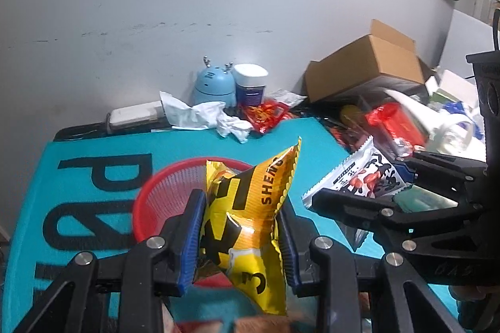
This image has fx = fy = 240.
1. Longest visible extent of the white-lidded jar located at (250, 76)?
roughly 96 mm
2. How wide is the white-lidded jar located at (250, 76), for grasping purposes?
roughly 63 mm
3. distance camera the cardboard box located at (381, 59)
roughly 407 mm
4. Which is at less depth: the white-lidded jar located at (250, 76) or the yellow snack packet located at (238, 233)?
the yellow snack packet
